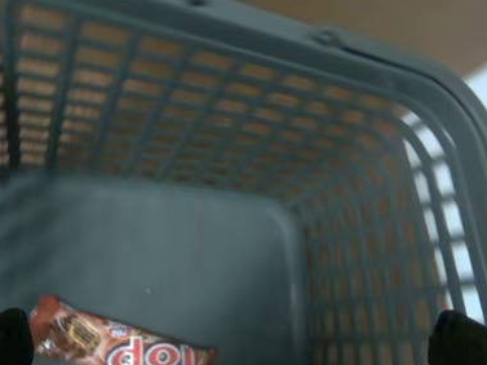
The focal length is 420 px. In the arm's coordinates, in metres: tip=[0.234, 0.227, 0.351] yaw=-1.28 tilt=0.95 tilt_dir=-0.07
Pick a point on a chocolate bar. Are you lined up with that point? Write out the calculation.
Chocolate bar: at (79, 338)
Where the gripper would land if lowered vertically: (62, 356)
Error right in the picture ≈ 0.012 m
Error up in the picture ≈ 0.015 m
Picture right, in the arm's axes = (cos(yaw), sin(yaw)) = (cos(-1.28), sin(-1.28)) = (0.287, -0.958)
Picture up, in the arm's axes = (-sin(yaw), cos(yaw)) = (0.958, 0.287)
Move = error right × picture right + error up × picture up = 0.012 × (0.287, -0.958) + 0.015 × (0.958, 0.287) = (0.018, -0.007) m
Target = tip + move = (0.234, 0.227) + (0.018, -0.007) = (0.252, 0.220) m
Distance to move = √(0.018² + (-0.007)²) = 0.019 m
Lined up (within 0.02 m)? 0.019 < 0.02, so yes
